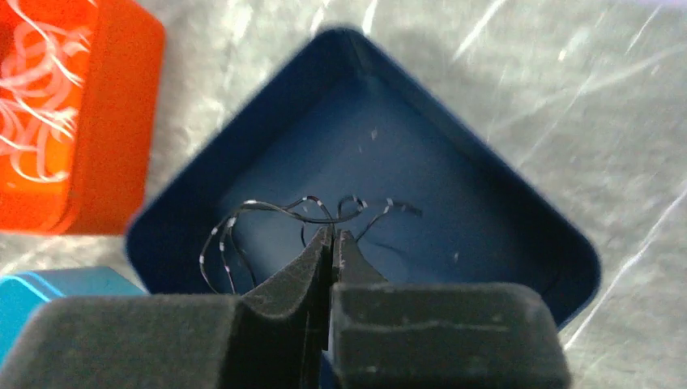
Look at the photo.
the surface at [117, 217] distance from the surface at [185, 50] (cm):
14.0
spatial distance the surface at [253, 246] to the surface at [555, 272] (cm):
18.7
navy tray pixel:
[485, 203]
